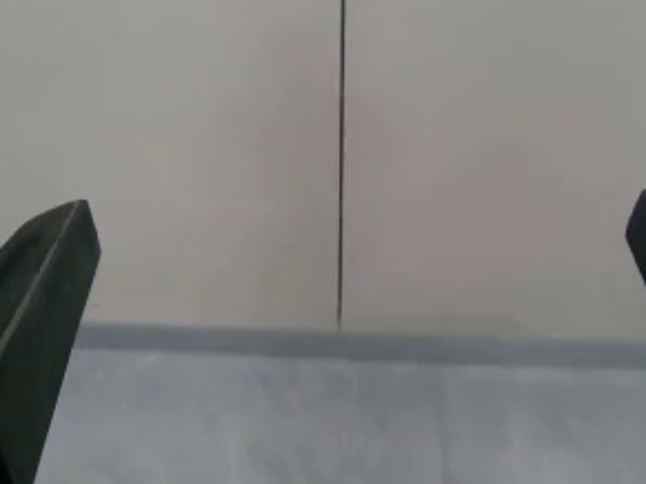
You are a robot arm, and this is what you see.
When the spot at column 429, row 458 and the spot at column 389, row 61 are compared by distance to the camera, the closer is the spot at column 389, row 61.
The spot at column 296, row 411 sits 82.1 centimeters from the camera.
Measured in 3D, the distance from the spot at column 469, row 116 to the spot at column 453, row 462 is 39.6 centimeters.
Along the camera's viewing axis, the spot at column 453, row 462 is 77.7 centimeters out.
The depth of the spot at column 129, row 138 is 59.9 centimeters.
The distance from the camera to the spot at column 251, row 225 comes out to 66.5 centimeters.
